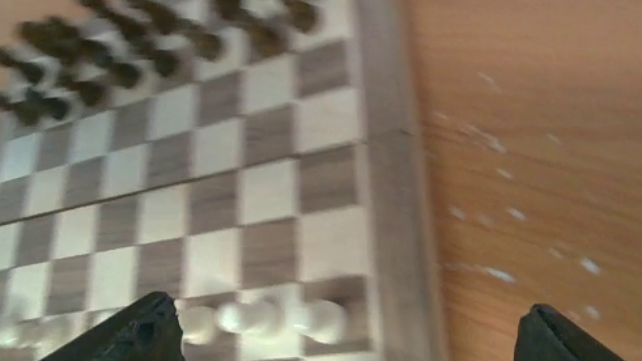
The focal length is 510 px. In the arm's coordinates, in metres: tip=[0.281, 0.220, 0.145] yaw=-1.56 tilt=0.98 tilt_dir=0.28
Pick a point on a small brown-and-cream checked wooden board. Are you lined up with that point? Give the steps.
Small brown-and-cream checked wooden board: at (243, 178)
Spot straight below the gripper: (478, 356)
Error right in the image ≈ -0.098 m
Error up in the image ≈ 0.081 m
Image right, in the arm's axes = (cos(yaw), sin(yaw)) = (cos(-1.56), sin(-1.56)) = (0.011, -1.000)
Image up, in the arm's axes = (-sin(yaw), cos(yaw)) = (1.000, 0.011)
Move = error right × image right + error up × image up = -0.098 × (0.011, -1.000) + 0.081 × (1.000, 0.011) = (0.080, 0.099) m
New position = tip + move = (0.281, 0.220) + (0.080, 0.099) = (0.361, 0.319) m
Distance to move = √(0.080² + 0.099²) = 0.127 m
Lined up (within 0.02 m)? 0.127 ≥ 0.02, so no
